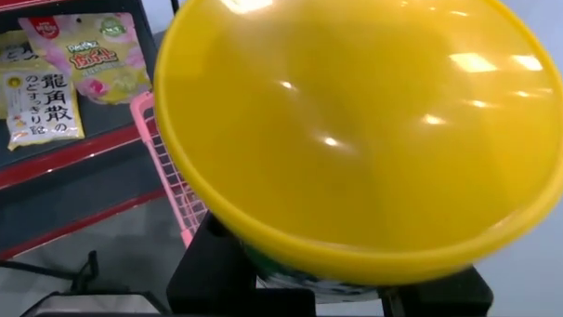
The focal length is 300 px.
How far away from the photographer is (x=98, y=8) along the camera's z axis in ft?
1.760

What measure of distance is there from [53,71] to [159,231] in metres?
0.632

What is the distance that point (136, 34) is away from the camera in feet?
1.851

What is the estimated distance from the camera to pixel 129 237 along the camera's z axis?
3.545 feet

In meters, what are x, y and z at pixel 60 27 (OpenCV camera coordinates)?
(-0.378, -0.225, 0.528)

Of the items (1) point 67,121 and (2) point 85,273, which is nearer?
(1) point 67,121

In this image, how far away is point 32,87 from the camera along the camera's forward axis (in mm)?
637

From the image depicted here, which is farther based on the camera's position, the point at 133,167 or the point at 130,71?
the point at 133,167

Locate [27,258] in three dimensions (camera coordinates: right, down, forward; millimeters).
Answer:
(-824, 325, 1003)

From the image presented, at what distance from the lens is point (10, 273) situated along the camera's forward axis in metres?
0.977

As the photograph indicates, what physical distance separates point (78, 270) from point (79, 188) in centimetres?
28.4

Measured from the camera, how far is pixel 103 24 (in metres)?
0.541

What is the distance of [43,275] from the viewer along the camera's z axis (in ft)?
3.270

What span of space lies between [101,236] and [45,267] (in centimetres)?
18.0

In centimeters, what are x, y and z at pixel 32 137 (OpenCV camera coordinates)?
(-50.0, -4.3, 62.0)

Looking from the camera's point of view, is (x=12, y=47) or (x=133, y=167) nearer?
(x=12, y=47)

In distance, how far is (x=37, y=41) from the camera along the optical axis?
0.532 meters

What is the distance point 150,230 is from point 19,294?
41.2 centimetres

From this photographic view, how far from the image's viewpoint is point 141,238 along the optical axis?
3.569 feet

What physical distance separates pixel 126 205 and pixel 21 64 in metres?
0.525

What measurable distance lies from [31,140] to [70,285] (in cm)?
62.9
